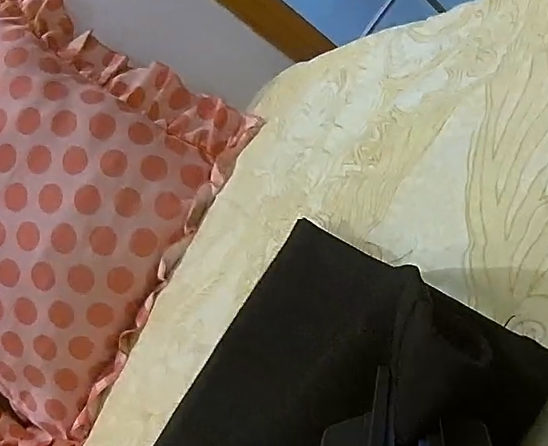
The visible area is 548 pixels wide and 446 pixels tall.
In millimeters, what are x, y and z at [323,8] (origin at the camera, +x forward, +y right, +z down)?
(1093, 93, -508)

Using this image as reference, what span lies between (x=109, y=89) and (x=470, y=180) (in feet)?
1.599

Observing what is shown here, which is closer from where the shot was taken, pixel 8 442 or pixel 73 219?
pixel 73 219

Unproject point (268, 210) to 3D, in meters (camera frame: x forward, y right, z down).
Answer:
(0.334, -0.004, -0.008)

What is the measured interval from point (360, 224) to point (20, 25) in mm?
533

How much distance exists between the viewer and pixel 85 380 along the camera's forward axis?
497 millimetres

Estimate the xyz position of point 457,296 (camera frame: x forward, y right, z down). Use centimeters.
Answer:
(14.7, 5.8, 2.3)

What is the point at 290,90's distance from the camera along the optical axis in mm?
457

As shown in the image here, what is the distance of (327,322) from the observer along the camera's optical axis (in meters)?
0.191

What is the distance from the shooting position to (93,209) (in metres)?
0.475

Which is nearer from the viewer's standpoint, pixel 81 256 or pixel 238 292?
pixel 238 292

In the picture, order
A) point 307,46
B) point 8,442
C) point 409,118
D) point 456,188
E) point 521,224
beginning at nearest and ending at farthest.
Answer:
point 521,224 < point 456,188 < point 409,118 < point 8,442 < point 307,46

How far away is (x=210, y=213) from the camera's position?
0.465 m

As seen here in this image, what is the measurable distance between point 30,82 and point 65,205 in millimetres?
142

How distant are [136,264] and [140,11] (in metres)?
0.378

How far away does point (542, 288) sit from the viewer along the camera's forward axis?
0.392 feet

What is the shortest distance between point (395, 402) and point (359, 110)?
0.234 metres

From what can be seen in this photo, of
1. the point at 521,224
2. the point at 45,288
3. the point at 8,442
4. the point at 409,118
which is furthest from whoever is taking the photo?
the point at 8,442

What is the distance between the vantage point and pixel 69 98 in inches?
19.16

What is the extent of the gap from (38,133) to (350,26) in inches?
33.72

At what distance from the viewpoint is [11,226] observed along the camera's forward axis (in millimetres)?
464

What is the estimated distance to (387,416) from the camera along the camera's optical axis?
92 millimetres
